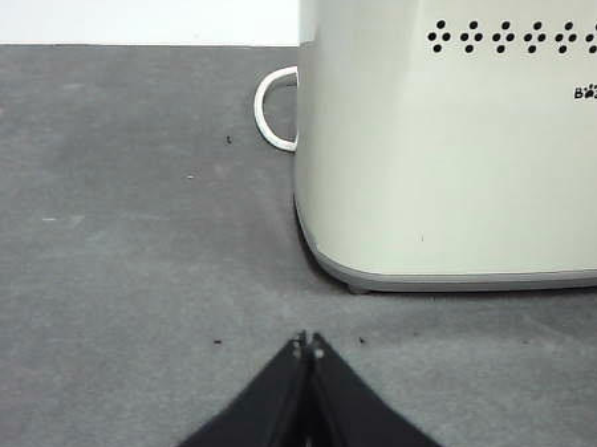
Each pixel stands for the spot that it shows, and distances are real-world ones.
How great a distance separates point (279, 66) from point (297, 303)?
1.351ft

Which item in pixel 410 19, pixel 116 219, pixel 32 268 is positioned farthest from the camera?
pixel 116 219

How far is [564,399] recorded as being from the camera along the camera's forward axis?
0.907ft

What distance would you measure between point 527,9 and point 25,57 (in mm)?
610

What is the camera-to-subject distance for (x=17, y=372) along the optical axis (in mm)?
292

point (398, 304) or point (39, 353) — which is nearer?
point (39, 353)

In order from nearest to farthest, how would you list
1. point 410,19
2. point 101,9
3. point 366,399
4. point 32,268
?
point 366,399, point 410,19, point 32,268, point 101,9

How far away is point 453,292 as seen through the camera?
0.344 metres

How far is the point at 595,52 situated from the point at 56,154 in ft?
1.297

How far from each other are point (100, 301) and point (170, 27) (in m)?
0.492

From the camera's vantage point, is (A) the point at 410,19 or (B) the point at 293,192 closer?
(A) the point at 410,19

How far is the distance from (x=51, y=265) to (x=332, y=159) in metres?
0.183

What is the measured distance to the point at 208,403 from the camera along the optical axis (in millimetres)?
276

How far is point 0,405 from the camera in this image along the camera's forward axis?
0.904 feet

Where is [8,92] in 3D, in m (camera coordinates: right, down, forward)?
(-0.285, -0.129, 0.602)

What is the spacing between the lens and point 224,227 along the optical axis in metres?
0.402

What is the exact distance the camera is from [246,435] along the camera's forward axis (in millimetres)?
87

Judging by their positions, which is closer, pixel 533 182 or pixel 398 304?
pixel 533 182

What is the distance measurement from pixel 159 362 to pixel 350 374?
0.683 ft

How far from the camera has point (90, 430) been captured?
26.4 centimetres

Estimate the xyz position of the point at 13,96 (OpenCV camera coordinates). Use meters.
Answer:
(-0.277, -0.124, 0.596)

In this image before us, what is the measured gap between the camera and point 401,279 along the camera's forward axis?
328 mm

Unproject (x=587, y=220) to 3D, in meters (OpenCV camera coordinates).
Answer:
(0.150, -0.001, 0.312)
